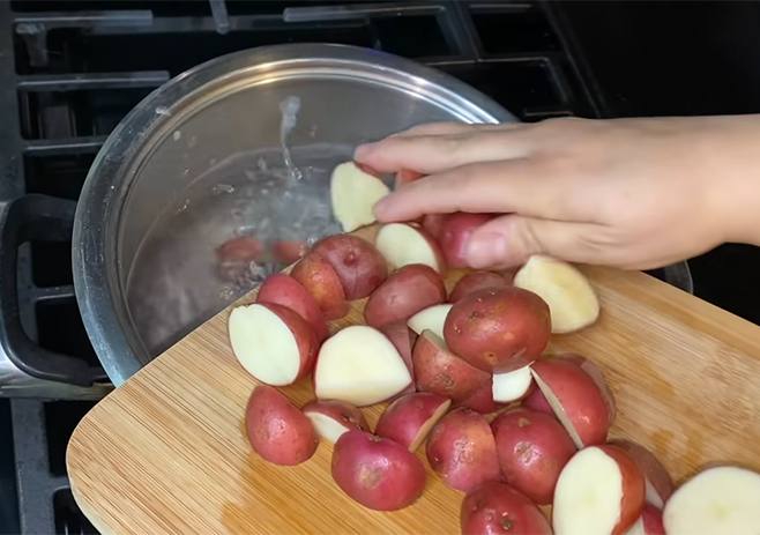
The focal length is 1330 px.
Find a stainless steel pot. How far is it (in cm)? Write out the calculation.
Pixel: (230, 178)
Opposite edges: (77, 298), (396, 58)
Size in the image = √((396 − 77)² + (298 − 58)²) = 399 px
Actual size ≈ 22.5 cm
Distance = focal length × actual size ÷ size in the image = 1330 × 22.5 ÷ 399 = 75.0 cm
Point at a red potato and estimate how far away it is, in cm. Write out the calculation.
Pixel: (498, 328)
Opposite edges: (444, 332), (550, 325)
Size in the image = √((550 − 444)² + (332 − 325)²) = 106 px
Actual size ≈ 4.9 cm
Distance = focal length × actual size ÷ size in the image = 1330 × 4.9 ÷ 106 = 61.5 cm
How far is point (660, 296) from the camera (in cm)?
65.9
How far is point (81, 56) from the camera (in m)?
0.814
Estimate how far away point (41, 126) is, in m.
0.770
